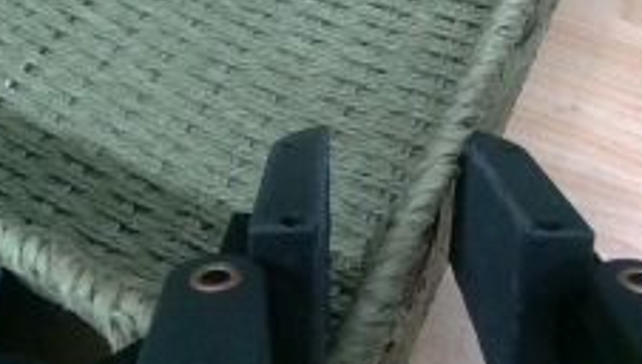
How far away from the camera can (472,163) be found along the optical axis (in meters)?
0.097

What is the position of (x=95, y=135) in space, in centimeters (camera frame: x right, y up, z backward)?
(-8.7, 1.8, -24.0)

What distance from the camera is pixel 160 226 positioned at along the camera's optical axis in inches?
8.64

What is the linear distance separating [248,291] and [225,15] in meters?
0.213

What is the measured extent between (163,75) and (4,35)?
3.08 inches

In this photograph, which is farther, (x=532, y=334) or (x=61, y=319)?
(x=61, y=319)

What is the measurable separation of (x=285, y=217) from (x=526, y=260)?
0.100ft

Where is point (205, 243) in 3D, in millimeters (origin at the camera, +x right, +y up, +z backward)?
(-40, -21, -215)

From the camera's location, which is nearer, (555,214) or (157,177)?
(555,214)

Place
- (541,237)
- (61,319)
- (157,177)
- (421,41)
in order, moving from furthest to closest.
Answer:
(421,41)
(157,177)
(61,319)
(541,237)

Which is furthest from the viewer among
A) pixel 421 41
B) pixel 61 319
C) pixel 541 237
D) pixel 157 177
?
pixel 421 41

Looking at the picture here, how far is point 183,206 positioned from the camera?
22.3cm

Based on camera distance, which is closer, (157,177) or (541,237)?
(541,237)

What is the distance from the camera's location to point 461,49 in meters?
0.247

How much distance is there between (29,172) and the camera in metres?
0.234

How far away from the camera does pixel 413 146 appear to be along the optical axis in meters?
0.228

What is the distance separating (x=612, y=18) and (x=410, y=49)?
8.9 cm

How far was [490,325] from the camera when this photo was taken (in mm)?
88

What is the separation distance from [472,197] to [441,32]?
170 millimetres

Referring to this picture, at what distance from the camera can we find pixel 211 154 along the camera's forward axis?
232 mm

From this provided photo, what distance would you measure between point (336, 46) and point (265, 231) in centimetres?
18.6

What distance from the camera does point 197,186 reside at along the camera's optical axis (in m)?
0.226

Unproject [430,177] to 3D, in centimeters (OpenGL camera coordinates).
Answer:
(1.8, 0.1, -10.3)
